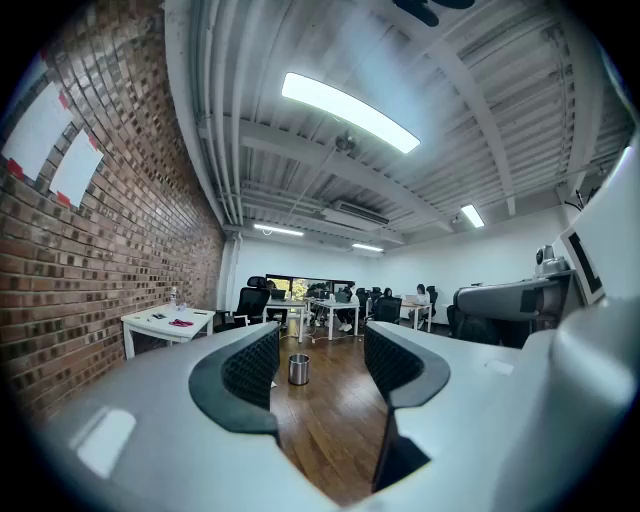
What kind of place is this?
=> It's an open office-like room with a brick wall, white desks and a dark wooden floor.
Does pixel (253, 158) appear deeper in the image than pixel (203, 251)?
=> No
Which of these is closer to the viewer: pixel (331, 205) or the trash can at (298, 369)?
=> The trash can at (298, 369)
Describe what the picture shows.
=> Past the dark, textured fingers of a gripper, a wide-angle view shows a metal bin on a wooden floor, a small white table by a brick wall, and people at desks in the background under a white beamed ceiling.
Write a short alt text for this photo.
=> Fisheye view from a gripper in a workspace with desks, office chairs and ceiling lights.
